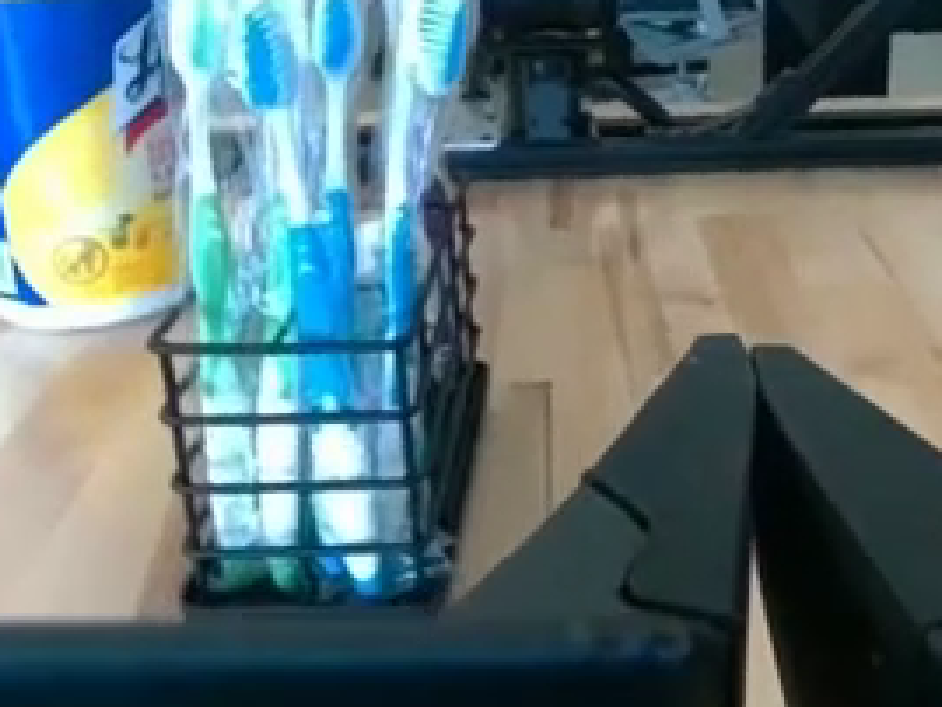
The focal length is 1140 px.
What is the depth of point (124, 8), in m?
0.520
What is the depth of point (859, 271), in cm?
60.8
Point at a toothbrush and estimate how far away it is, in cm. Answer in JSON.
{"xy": [278, 19], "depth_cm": 31.7}
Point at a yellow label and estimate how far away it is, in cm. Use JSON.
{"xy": [85, 194], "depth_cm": 53.3}
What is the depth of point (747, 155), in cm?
77.3
